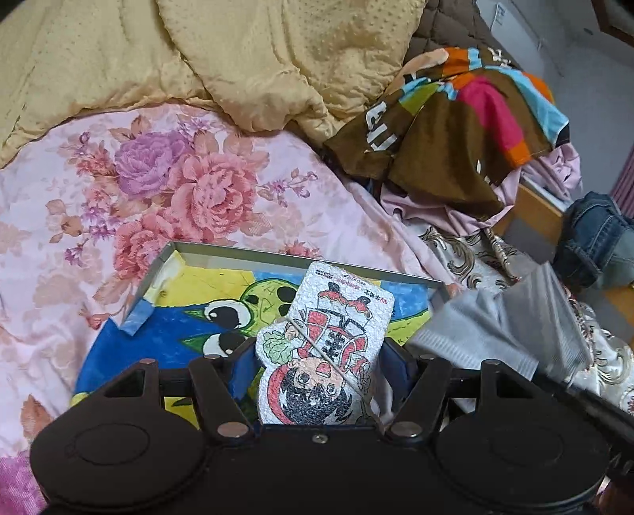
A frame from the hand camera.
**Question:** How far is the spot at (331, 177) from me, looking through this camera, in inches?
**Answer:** 18.4

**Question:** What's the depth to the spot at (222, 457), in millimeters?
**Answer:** 51

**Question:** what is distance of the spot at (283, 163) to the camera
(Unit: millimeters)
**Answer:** 458

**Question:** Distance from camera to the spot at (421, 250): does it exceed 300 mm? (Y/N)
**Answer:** Y

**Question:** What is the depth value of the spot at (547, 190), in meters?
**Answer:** 0.423

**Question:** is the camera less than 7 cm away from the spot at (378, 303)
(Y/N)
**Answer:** N

